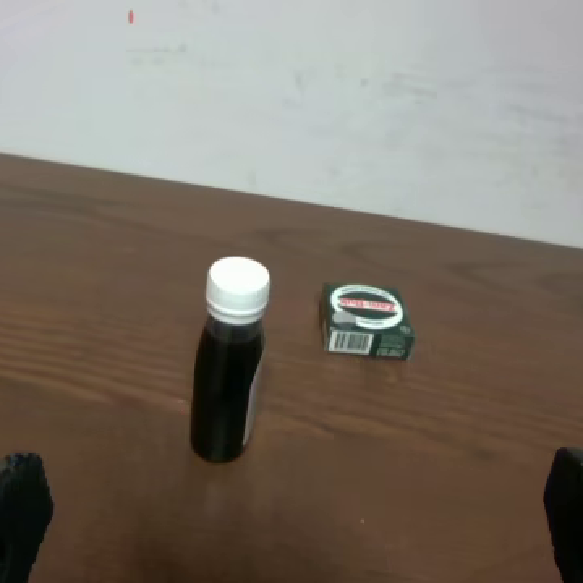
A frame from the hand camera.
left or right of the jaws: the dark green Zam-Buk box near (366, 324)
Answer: Right.
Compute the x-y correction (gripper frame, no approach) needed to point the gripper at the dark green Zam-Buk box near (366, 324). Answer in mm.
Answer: Right: 58 millimetres, down: 117 millimetres.
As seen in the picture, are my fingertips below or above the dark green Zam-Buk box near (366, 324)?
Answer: Below.
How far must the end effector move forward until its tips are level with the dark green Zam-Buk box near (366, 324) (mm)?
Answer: Roughly 262 millimetres.
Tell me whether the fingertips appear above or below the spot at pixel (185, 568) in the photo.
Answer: Above.
